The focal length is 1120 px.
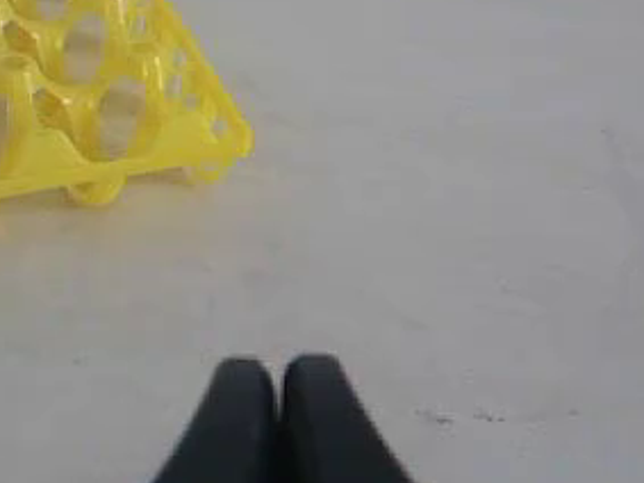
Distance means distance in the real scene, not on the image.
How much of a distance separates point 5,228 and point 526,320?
0.178 meters

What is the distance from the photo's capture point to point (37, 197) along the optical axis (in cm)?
39.4

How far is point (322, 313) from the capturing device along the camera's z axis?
1.212 feet

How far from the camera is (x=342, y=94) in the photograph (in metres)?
0.472

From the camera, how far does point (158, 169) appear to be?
0.412 metres

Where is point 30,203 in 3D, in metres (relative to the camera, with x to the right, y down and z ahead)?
(-0.102, -0.013, 0.392)

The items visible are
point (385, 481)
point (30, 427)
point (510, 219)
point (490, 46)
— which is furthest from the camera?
point (490, 46)

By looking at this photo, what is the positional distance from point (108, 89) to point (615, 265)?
199 millimetres

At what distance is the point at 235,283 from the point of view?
1.228 feet

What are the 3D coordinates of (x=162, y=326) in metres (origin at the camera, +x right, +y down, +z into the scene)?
(-0.050, 0.027, 0.354)

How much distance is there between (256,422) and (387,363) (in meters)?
0.257

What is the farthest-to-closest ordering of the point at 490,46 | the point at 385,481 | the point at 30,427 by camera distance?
the point at 490,46
the point at 30,427
the point at 385,481

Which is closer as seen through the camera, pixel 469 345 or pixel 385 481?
pixel 385 481

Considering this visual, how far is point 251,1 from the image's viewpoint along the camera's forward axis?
0.529 metres

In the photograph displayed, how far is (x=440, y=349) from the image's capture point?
36.4 centimetres

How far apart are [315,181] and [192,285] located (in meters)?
0.076

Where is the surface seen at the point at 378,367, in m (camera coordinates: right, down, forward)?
(0.018, 0.039, 0.353)

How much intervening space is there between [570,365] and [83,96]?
0.190 meters

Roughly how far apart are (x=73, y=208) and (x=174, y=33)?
0.268 feet

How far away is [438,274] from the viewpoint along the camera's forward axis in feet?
1.286

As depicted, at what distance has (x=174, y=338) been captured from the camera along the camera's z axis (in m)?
0.352

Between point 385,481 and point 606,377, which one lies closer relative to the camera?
point 385,481
